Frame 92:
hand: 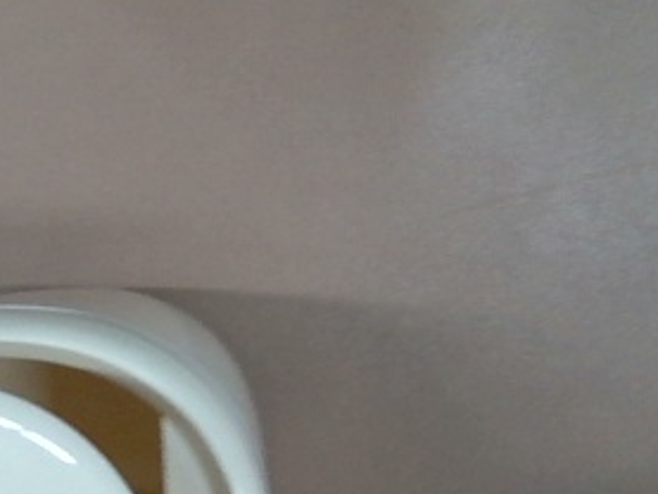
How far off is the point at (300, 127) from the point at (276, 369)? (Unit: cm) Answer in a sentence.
The distance is about 8.3 centimetres.
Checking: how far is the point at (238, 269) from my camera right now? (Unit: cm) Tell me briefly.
About 31.9 centimetres from the camera.
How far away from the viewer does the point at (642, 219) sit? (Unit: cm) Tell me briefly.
Depth: 32.7 centimetres.
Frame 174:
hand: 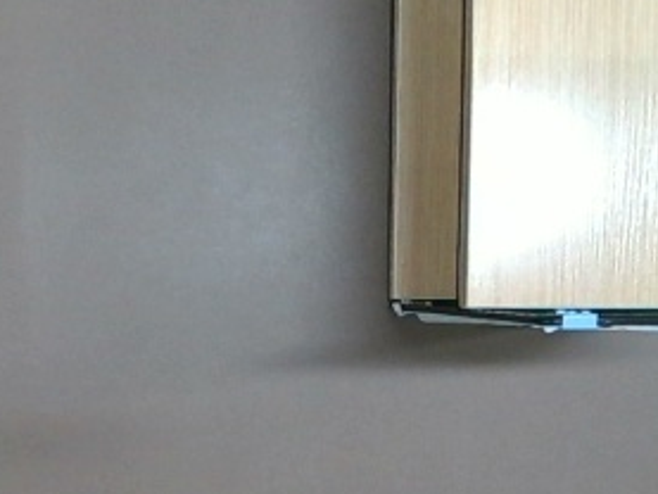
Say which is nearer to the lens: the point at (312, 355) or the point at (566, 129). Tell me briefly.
The point at (566, 129), by the look of it.
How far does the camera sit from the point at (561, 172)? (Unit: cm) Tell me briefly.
Roughly 52.0 centimetres from the viewpoint.
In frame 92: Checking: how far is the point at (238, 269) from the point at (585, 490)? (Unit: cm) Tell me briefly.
Just about 14.4 centimetres.
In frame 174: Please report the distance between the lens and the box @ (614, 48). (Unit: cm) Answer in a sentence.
That's 52.9 centimetres.
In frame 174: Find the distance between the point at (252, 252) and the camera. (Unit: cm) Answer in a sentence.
I'd estimate 64.4 centimetres.
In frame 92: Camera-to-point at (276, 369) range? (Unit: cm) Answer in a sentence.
The camera is 32.1 centimetres from the point at (276, 369).
